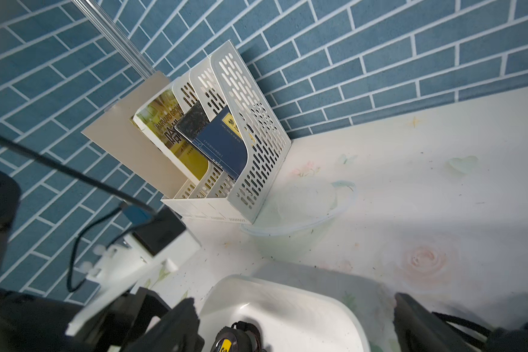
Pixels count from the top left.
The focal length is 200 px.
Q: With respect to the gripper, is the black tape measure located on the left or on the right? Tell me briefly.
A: Left!
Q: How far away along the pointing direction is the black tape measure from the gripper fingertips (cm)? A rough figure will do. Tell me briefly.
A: About 9 cm, forward only.
